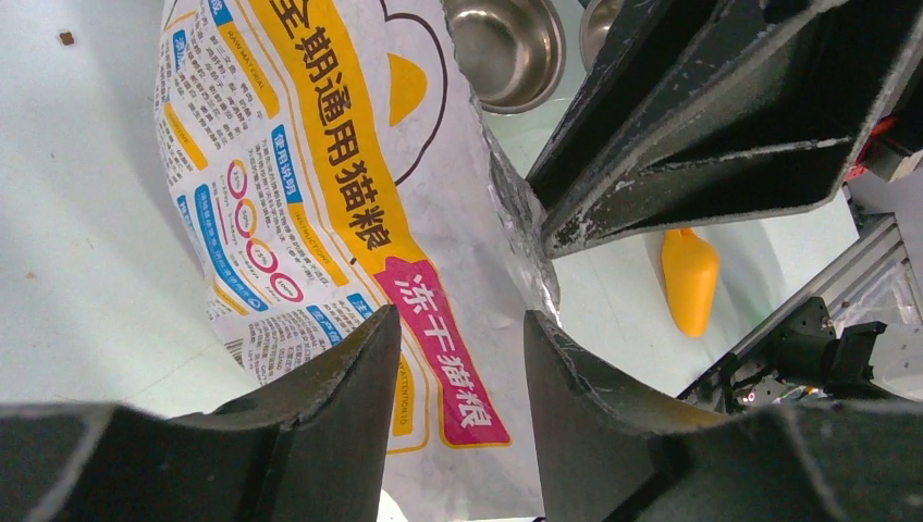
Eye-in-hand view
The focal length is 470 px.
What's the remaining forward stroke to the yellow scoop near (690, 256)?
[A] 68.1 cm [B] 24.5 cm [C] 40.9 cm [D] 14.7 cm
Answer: [B] 24.5 cm
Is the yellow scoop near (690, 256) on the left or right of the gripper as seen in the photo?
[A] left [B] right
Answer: [B] right
